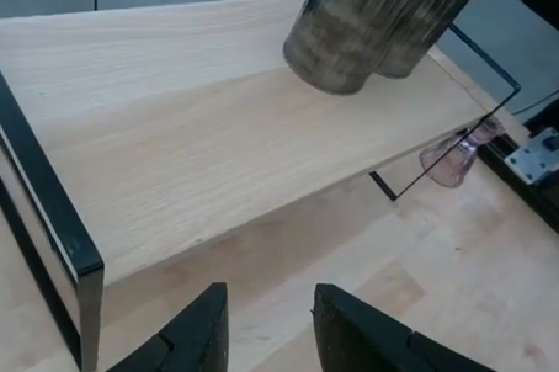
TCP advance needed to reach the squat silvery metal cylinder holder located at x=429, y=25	23.5 centimetres
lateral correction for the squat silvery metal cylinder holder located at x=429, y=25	right
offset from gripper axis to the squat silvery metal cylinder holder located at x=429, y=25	13.8 centimetres to the right, 9.6 centimetres up
